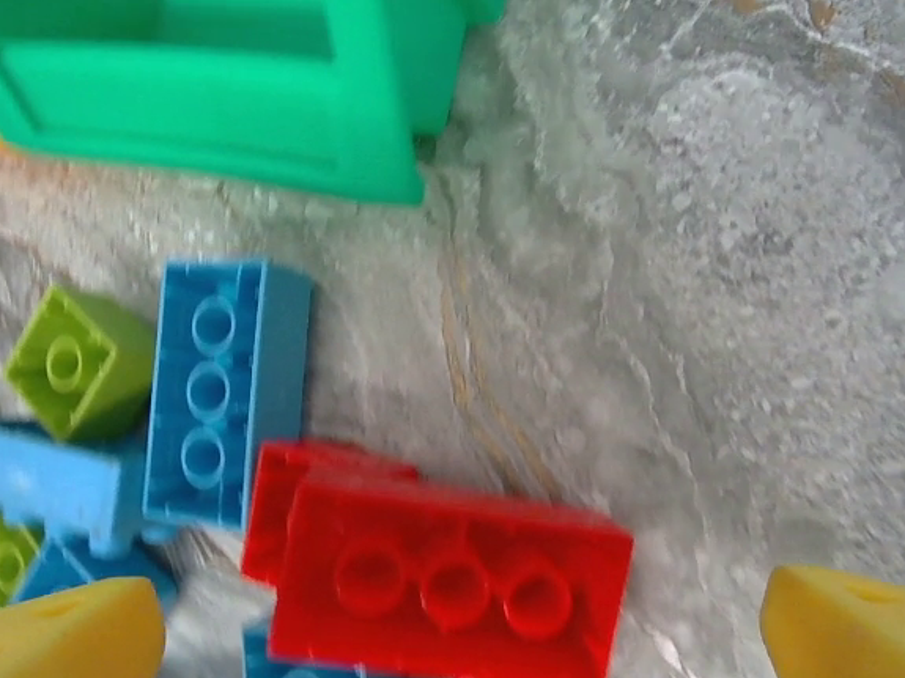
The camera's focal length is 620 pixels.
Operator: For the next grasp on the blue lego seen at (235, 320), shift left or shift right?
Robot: Left.
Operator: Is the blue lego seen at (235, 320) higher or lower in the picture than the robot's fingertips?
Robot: Higher.
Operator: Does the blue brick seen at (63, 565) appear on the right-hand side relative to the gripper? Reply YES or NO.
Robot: NO.
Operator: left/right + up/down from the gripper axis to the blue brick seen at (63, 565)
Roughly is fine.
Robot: 11 cm left; 5 cm down.
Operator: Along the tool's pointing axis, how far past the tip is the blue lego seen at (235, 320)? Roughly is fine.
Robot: 7 cm.
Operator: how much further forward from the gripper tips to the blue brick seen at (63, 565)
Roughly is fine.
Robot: 6 cm.
